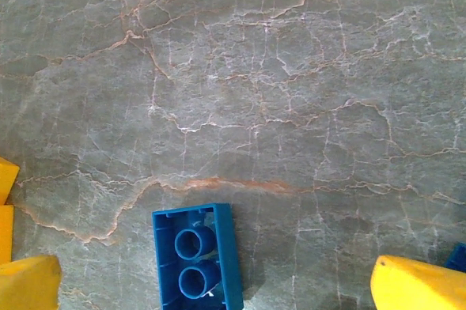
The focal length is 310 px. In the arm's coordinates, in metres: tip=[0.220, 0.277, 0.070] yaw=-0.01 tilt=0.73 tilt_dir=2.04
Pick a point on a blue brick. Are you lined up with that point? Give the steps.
Blue brick: at (197, 264)
Going straight down, the gripper lands at: (262, 250)
Offset right in the picture: about -0.024 m
Offset up in the picture: about -0.005 m
Picture right, in the arm's axes = (cos(yaw), sin(yaw)) = (cos(-0.01), sin(-0.01)) = (1.000, -0.010)
Picture up, in the arm's axes = (-sin(yaw), cos(yaw)) = (0.010, 1.000)
Move = offset right * picture right + offset up * picture up = -0.024 * (1.000, -0.010) + (-0.005) * (0.010, 1.000) = (-0.024, -0.005) m
Goal = tip + move = (0.220, 0.277) + (-0.024, -0.005) = (0.196, 0.272) m
Length of the move = sqrt((-0.024)^2 + (-0.005)^2) = 0.025 m
Lined up (within 0.02 m)? 0.025 >= 0.02, so no
